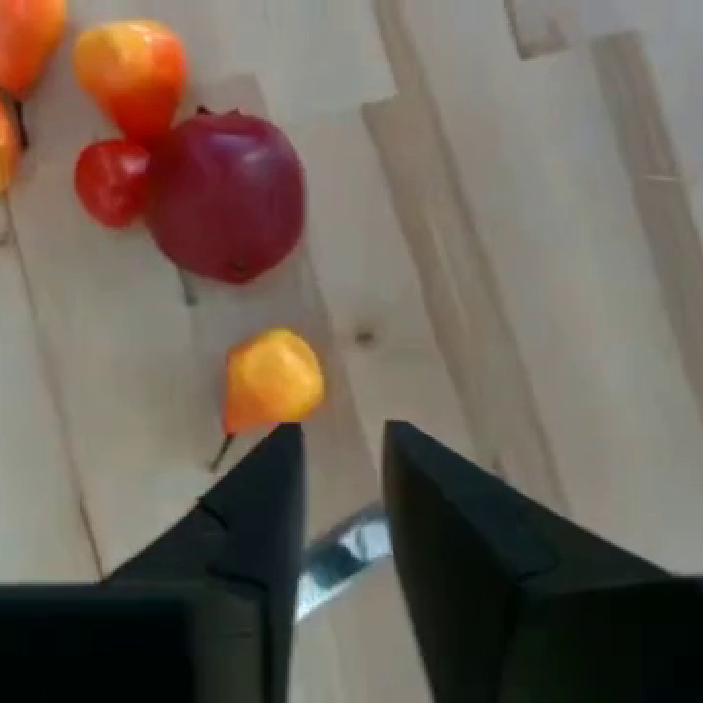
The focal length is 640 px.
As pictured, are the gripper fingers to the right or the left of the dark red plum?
right
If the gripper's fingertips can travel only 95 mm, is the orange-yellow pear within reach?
yes
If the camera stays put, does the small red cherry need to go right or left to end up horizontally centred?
right
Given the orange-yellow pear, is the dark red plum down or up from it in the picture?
up
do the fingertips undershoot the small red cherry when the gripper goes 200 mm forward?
no
